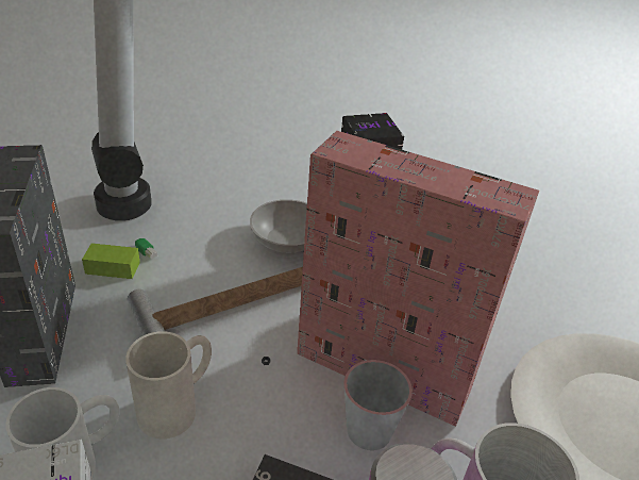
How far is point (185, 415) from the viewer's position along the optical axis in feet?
2.160

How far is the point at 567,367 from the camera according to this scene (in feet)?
2.544

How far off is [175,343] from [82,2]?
4.702ft

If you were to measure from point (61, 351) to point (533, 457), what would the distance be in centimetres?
53.8

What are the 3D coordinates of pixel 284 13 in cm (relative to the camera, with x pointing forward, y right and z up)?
(175.1, -10.0, 63.9)

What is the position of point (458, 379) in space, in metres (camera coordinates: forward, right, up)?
(0.663, 0.145, -0.146)

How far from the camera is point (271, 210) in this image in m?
0.964

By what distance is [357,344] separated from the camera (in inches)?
27.86

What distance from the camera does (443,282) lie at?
60.3cm

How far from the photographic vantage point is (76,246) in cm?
90.1

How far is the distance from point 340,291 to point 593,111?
947mm

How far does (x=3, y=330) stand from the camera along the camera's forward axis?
0.643 m

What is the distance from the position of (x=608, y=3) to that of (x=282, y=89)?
121.2 cm

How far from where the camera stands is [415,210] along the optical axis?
573mm
